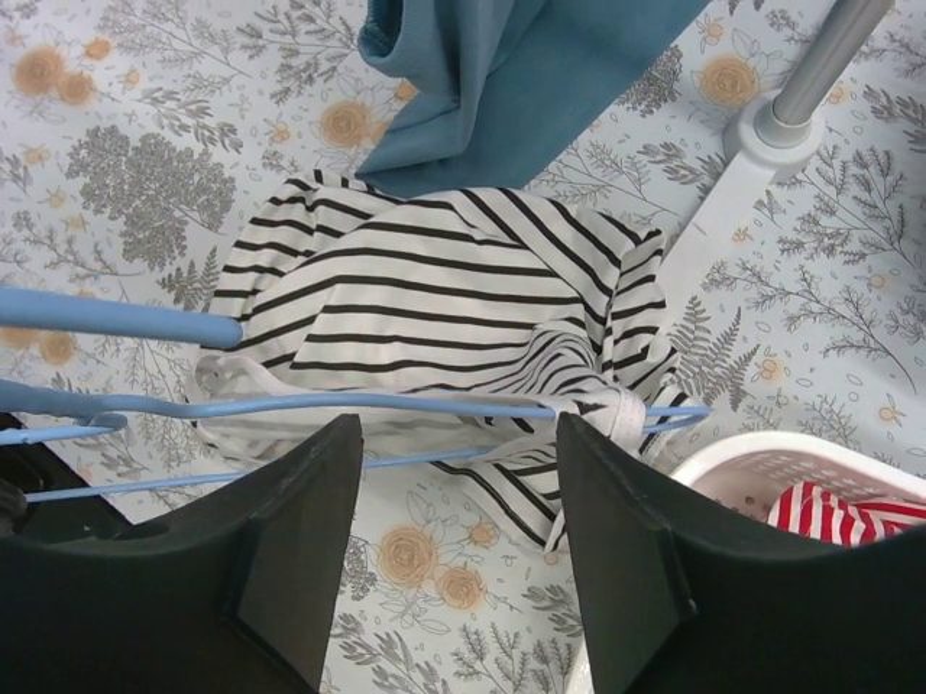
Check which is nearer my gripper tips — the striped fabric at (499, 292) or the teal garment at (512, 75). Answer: The striped fabric
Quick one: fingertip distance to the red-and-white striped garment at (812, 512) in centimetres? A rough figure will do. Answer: 22 centimeters
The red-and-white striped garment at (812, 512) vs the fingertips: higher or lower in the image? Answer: Lower
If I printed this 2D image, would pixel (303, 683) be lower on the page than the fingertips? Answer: Yes
